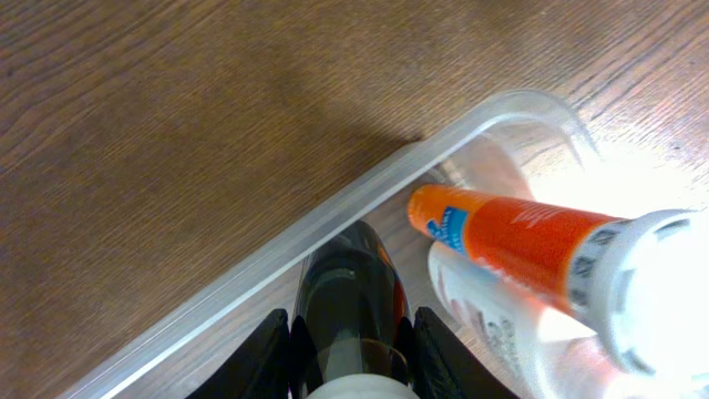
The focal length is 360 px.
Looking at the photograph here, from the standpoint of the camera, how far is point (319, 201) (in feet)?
0.657

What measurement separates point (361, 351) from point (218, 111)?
15.7 centimetres

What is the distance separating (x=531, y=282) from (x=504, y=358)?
57 mm

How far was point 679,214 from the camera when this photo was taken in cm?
6.4

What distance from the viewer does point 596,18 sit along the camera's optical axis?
0.665ft

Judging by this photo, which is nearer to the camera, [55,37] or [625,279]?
[625,279]

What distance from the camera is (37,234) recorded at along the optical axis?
0.615 ft

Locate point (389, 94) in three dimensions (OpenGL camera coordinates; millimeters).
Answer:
(18, 58, -197)

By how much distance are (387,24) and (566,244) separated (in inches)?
6.13

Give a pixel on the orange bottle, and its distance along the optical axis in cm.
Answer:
(515, 238), 9.9 cm

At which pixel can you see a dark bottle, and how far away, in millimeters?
(349, 277), 97 millimeters

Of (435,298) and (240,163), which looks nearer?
(240,163)

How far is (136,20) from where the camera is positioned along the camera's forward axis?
7.05 inches

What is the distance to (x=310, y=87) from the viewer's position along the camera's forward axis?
192 mm

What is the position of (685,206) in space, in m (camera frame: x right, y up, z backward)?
(0.208, -0.004, -0.225)

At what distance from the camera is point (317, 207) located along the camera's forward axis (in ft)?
0.658

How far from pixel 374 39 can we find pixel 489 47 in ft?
0.211

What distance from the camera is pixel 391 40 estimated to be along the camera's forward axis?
0.634ft

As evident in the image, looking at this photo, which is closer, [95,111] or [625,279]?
[625,279]
